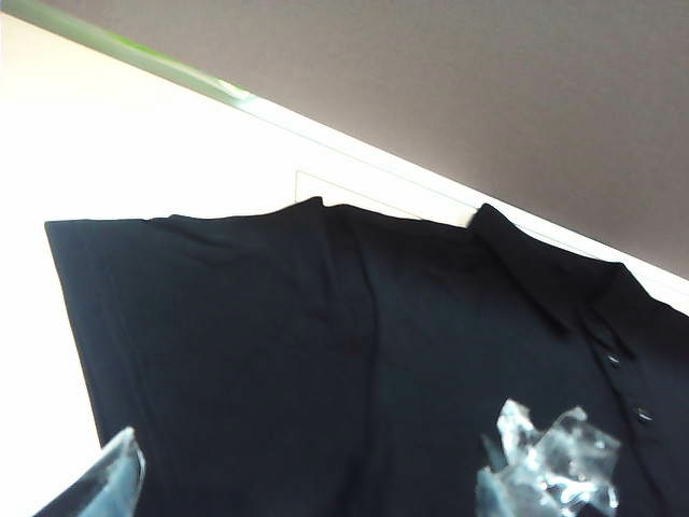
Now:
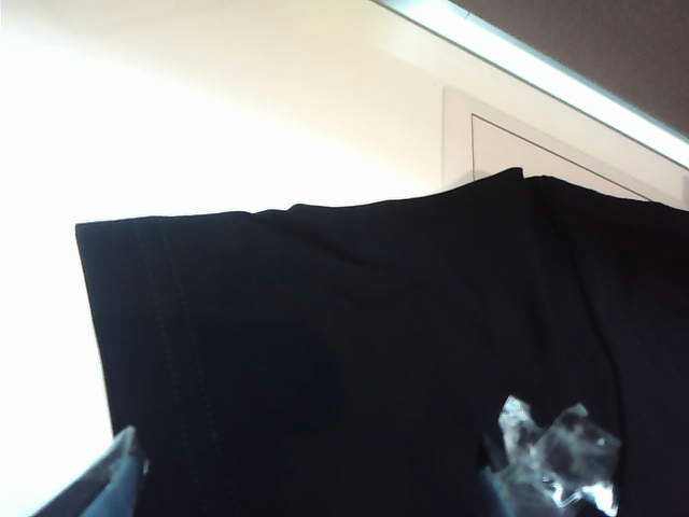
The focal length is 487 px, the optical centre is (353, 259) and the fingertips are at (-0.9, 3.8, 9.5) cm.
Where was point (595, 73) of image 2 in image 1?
[376, 142]
